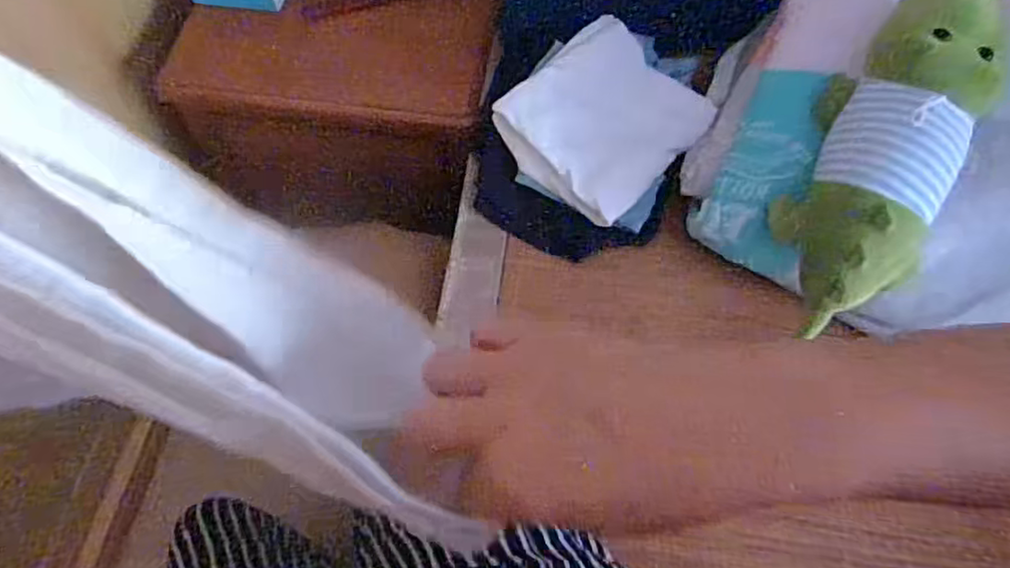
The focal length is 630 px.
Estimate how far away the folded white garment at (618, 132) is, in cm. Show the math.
Edges: (643, 45), (520, 182)
True size ~ 23.6 cm
Size in pixels = sqrt((643 - 520)**2 + (182 - 45)**2) = 184 px
Depth = focal length * true size / size in pixels = 630 * 23.6 / 184 = 80.8 cm
